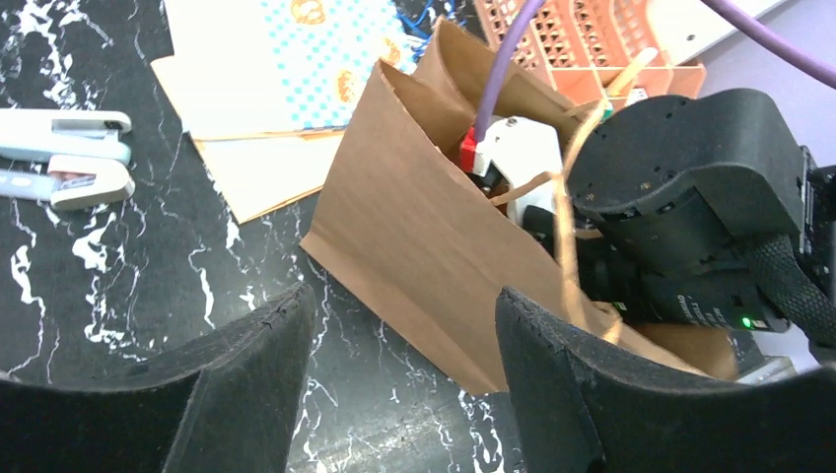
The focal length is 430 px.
The lateral correction needed for the pale stapler at [69, 163] is to the left.
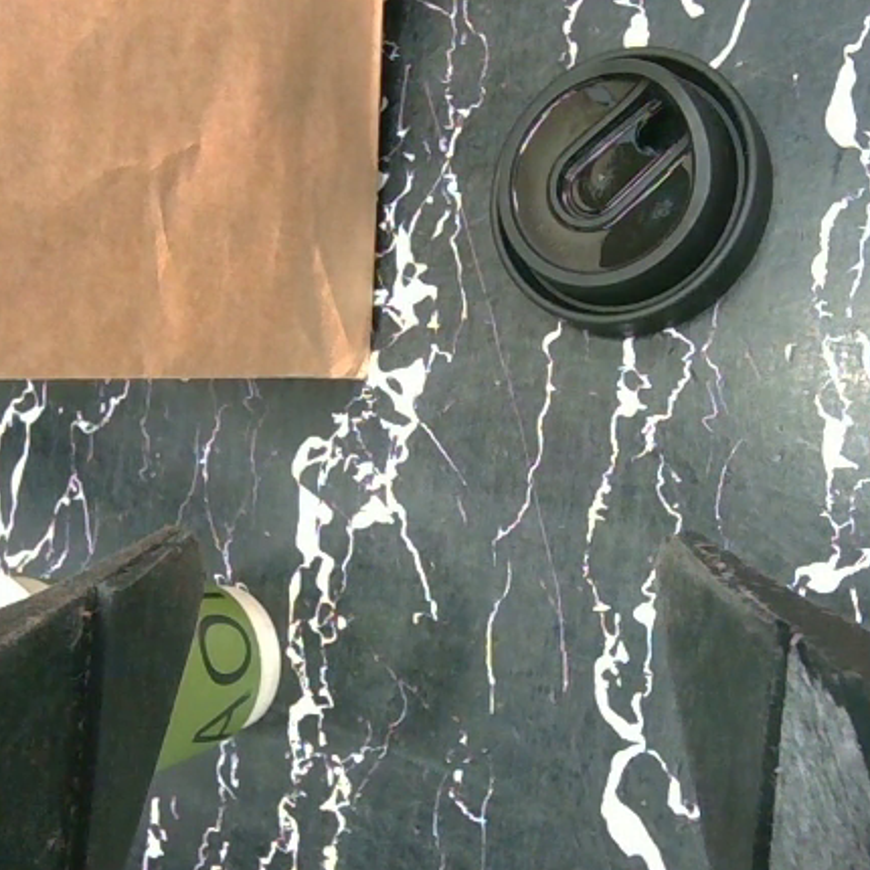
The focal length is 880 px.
The lateral correction needed for the cup at [219, 666] is to the left.
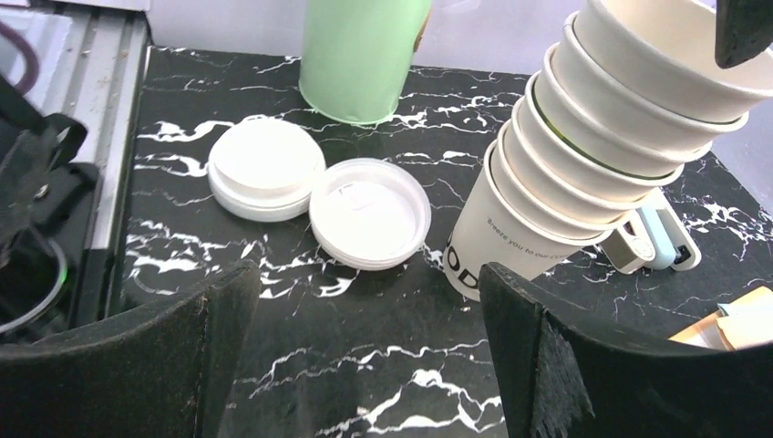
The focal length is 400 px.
The lateral correction needed for the white lids at [266, 167] is to the left.
